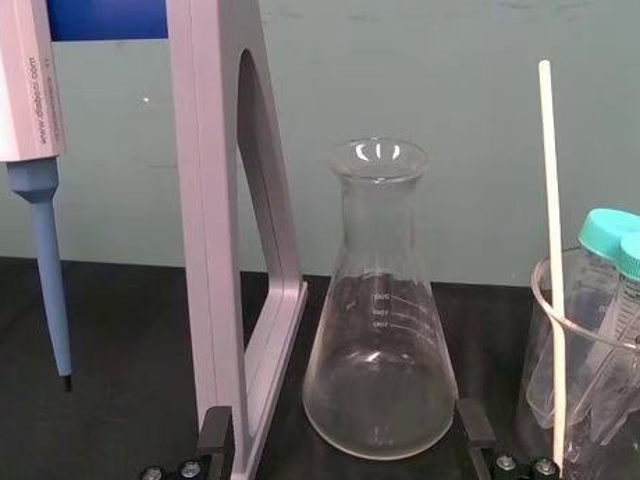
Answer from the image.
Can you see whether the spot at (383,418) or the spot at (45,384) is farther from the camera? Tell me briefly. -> Probably the spot at (45,384).
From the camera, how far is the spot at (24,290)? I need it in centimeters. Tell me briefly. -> About 42.4cm from the camera.
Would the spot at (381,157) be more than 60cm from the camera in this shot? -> No.
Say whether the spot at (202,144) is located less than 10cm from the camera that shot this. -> No.
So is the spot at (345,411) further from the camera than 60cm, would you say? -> No.
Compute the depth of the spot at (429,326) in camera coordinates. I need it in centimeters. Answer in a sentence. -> It's about 25.8cm away.
